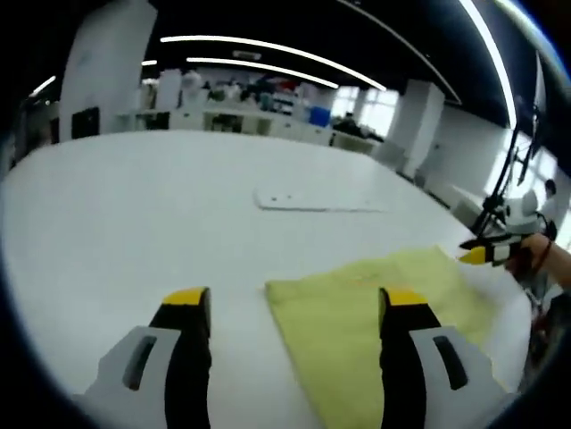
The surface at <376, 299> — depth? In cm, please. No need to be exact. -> Around 18 cm
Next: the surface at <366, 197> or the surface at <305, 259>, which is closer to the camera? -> The surface at <305, 259>
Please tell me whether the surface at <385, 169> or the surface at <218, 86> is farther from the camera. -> The surface at <218, 86>
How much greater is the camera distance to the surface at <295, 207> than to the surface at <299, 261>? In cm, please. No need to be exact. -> Around 11 cm
